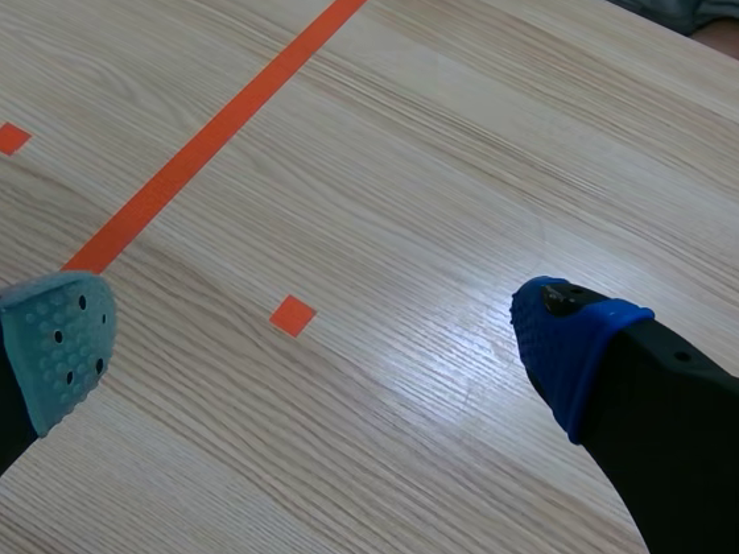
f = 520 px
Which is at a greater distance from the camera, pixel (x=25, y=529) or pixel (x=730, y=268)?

pixel (x=730, y=268)

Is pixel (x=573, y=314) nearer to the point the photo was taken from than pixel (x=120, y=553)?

yes

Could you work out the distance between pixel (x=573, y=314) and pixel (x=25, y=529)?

269 millimeters

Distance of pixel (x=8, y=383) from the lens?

83 millimeters

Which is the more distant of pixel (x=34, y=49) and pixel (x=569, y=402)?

pixel (x=34, y=49)

